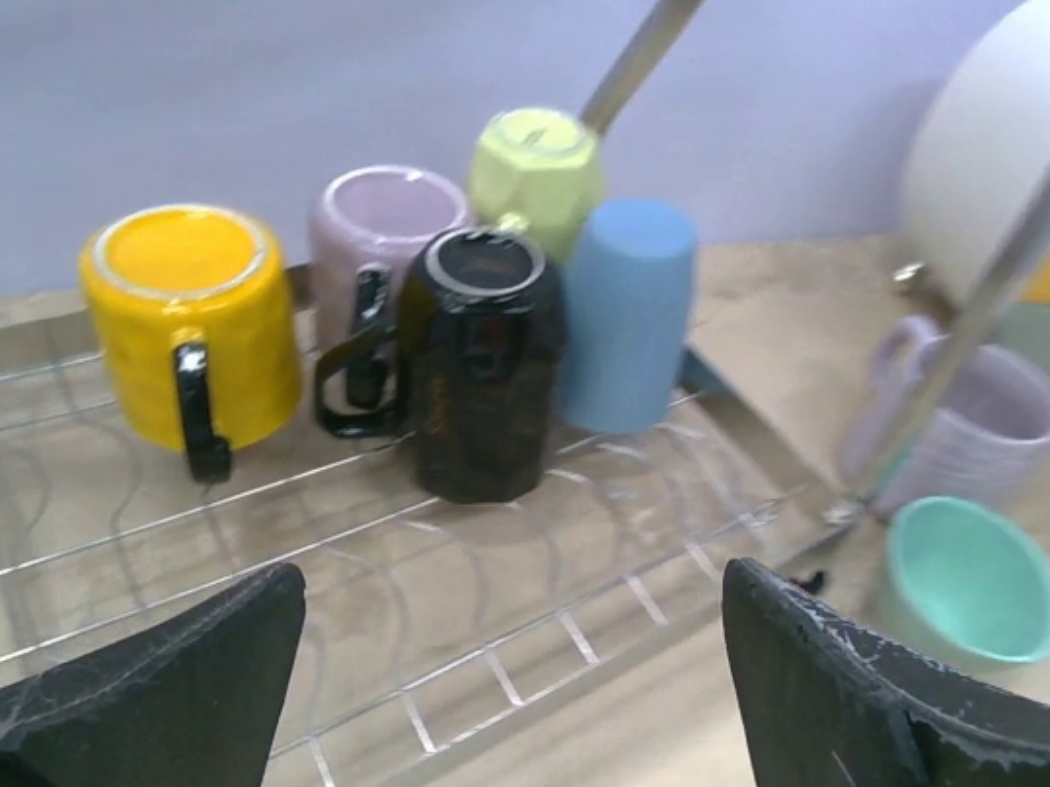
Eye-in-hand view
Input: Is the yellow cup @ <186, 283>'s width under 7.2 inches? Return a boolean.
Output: true
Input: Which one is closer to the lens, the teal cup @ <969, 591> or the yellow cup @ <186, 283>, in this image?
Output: the yellow cup
